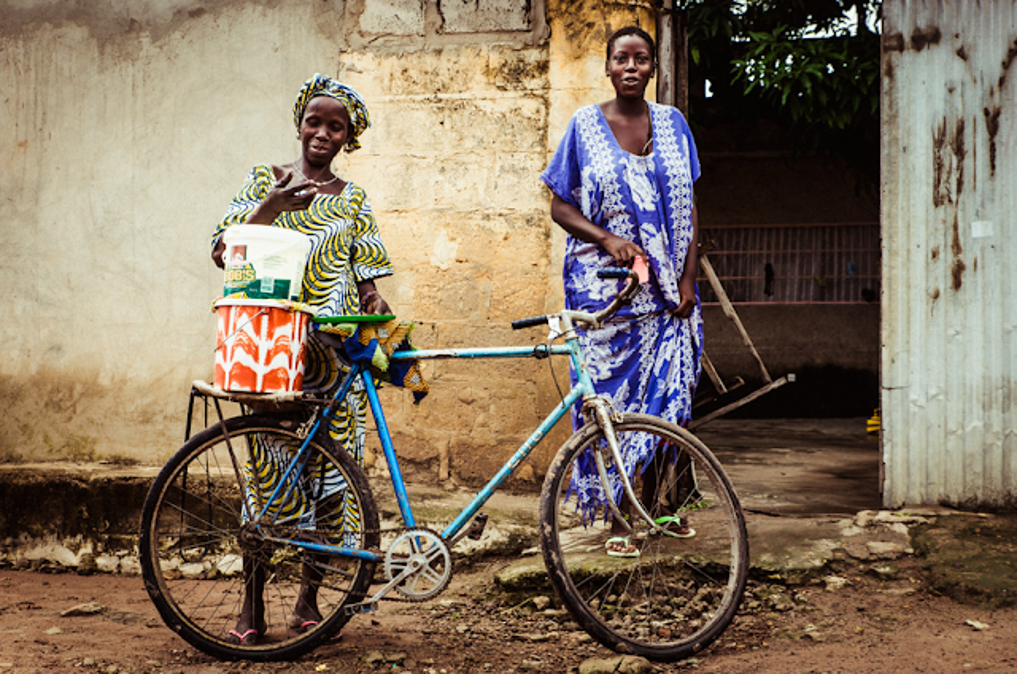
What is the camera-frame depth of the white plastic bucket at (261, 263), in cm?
252.3
